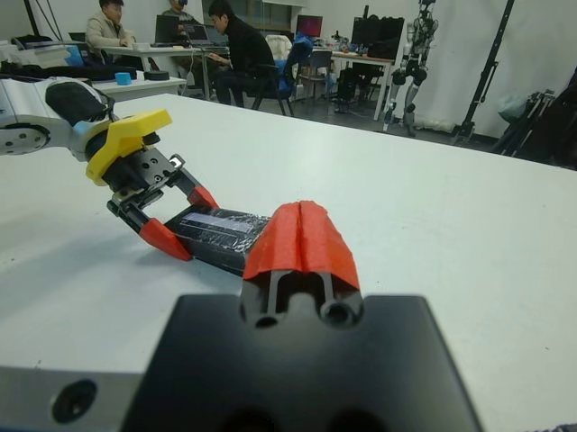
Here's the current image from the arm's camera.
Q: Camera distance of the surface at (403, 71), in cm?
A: The surface at (403, 71) has a depth from the camera of 262.8 cm.
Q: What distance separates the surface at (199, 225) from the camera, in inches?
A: In this image, the depth of the surface at (199, 225) is roughly 10.6 in.
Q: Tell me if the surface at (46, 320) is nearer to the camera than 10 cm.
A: Nope
